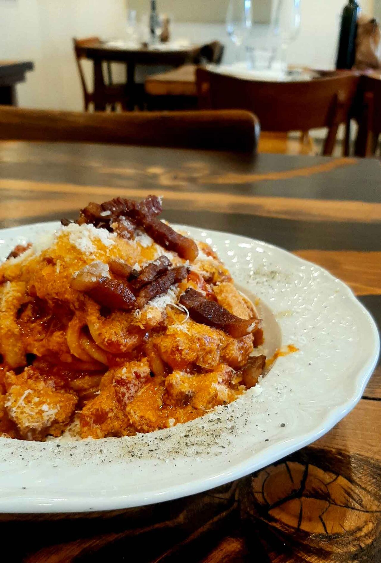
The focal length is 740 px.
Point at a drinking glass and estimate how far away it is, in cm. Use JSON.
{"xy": [131, 26], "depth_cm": 419.5}
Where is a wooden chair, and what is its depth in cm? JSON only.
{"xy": [283, 101], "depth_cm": 215.6}
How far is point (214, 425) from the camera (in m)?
1.24
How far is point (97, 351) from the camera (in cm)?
132.9
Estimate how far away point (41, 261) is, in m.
1.35
